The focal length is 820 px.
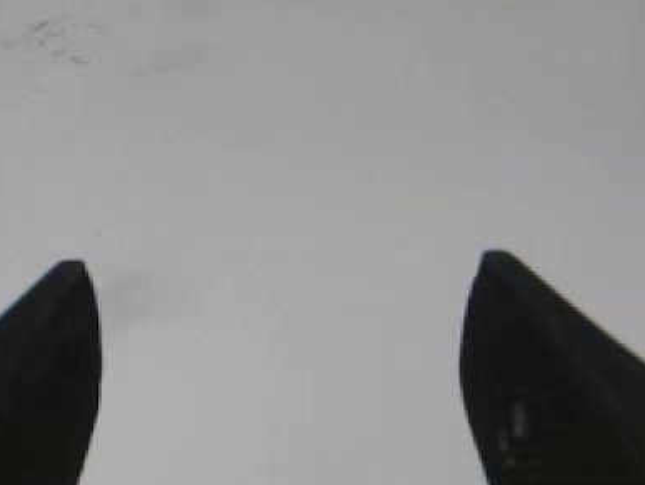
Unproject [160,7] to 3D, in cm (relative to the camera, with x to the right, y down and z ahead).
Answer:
(-9.8, -14.2, 48.0)

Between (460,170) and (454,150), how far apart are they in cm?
1.3

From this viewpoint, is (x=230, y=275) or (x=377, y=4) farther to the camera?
(x=377, y=4)

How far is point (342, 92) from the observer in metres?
0.44

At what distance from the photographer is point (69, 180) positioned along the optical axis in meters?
0.41

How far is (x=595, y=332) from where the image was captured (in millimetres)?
100

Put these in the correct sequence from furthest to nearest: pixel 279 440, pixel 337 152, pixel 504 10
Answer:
pixel 504 10 → pixel 337 152 → pixel 279 440

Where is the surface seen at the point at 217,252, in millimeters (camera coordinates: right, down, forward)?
(-50, 5, 388)

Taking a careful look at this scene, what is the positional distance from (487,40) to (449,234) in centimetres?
13.2

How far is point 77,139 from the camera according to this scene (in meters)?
0.43

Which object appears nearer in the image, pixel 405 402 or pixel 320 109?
pixel 405 402

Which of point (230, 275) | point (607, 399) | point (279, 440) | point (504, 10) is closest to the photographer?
point (607, 399)

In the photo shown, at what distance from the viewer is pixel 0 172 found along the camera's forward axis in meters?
0.42

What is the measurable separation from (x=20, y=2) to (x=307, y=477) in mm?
337

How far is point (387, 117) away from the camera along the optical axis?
42.8 centimetres

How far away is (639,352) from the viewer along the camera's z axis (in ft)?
1.17

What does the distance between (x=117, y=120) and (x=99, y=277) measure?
0.315 feet

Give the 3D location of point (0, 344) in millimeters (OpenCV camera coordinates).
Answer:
(-36, 11, 91)

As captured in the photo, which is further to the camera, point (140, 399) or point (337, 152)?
point (337, 152)

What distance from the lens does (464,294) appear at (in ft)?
1.22

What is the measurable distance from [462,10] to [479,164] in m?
0.11

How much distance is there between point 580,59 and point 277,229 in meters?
0.19

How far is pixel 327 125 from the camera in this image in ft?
1.40
